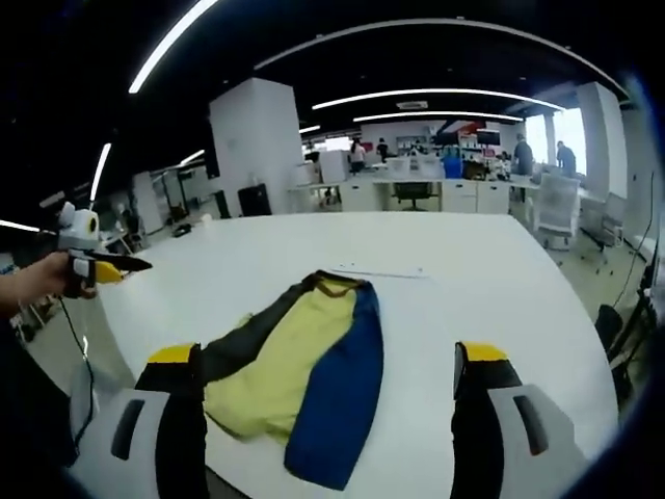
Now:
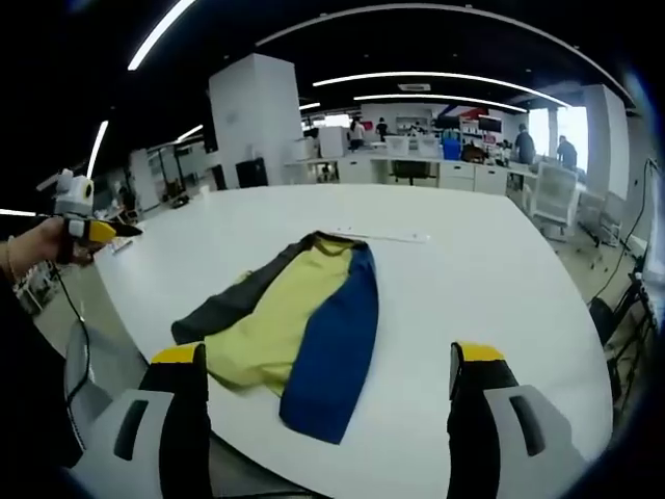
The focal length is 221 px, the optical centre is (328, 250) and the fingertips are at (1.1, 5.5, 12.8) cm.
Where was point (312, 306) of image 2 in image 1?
[315, 354]
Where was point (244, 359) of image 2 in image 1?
[247, 410]
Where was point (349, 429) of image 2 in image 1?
[353, 476]
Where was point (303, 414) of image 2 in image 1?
[308, 462]
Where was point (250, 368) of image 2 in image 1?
[254, 420]
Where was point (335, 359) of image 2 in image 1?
[339, 410]
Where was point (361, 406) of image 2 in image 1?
[365, 454]
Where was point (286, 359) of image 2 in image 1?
[290, 411]
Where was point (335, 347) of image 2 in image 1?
[339, 398]
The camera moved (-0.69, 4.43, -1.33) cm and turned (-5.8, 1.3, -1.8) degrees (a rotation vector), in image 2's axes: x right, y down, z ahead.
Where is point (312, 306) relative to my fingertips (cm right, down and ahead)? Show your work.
In image 1: (315, 354)
Lens distortion: too large to triangulate
Depth ≈ 38.4 cm
Right of the camera ≈ -2.8 cm
Down from the camera ≈ 10.0 cm
From the fingertips = (right, down, depth) − fingertips = (-2.8, 10.0, 38.4) − (1.1, 5.5, 12.8) = (-3.9, 4.5, 25.6) cm
Between the fingers? no
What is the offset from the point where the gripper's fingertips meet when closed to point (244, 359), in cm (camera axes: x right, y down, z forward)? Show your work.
In image 1: (247, 410)
Lens distortion: too large to triangulate
Depth ≈ 27.9 cm
Right of the camera ≈ -12.2 cm
Down from the camera ≈ 16.0 cm
From the fingertips = (right, down, depth) − fingertips = (-12.2, 16.0, 27.9) − (1.1, 5.5, 12.8) = (-13.3, 10.5, 15.1) cm
Between the fingers? no
